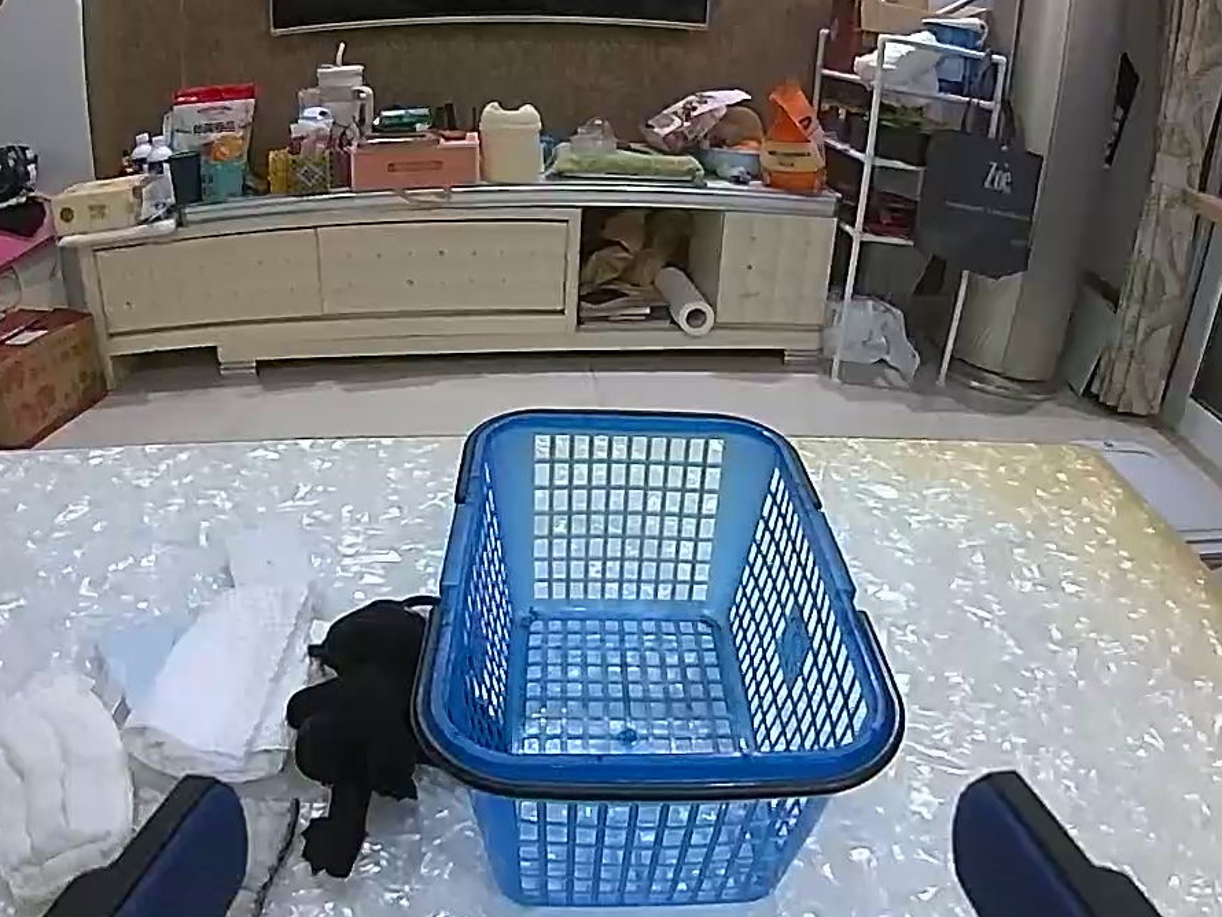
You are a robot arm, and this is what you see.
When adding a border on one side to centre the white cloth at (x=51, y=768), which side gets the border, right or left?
left
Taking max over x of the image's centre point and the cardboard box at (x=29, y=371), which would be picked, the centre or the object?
the centre
